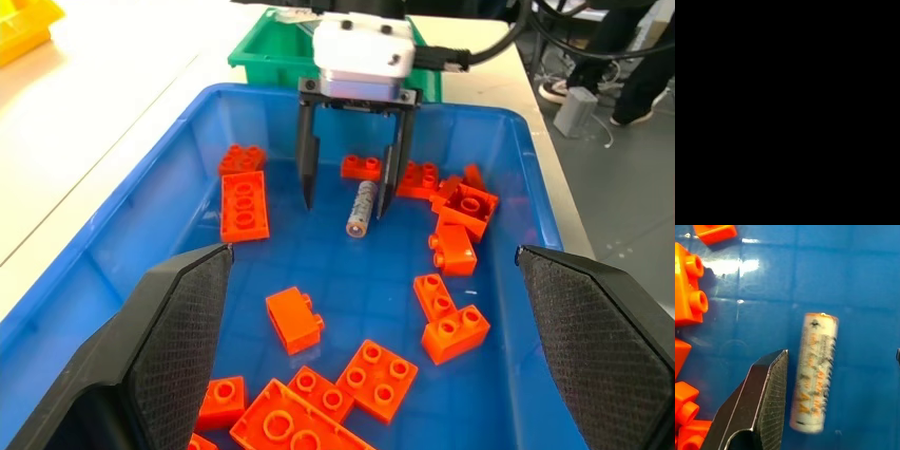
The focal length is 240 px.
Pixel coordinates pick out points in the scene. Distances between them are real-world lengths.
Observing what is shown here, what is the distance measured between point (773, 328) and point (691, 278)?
42 mm

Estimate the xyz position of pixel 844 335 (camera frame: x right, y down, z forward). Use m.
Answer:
(0.027, -0.001, 0.112)

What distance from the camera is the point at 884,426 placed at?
0.349 ft

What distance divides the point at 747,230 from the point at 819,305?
0.050 meters

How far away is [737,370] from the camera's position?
11.3 cm

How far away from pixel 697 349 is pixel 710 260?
4.2 centimetres

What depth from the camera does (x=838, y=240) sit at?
116 millimetres

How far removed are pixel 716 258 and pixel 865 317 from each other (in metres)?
0.076

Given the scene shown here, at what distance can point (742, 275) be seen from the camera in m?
0.116

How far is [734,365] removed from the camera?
0.372 feet

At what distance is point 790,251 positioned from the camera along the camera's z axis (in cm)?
11.7

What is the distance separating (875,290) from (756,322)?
0.194 ft

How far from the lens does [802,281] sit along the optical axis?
0.116 m

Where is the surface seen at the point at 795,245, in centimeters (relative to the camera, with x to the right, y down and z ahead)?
(0.4, -4.4, 11.7)

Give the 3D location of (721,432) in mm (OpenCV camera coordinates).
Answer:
(-17, 24, 62)

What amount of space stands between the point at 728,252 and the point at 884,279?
7.6 centimetres

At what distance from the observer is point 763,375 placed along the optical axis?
77mm

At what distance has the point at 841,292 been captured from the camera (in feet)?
0.375
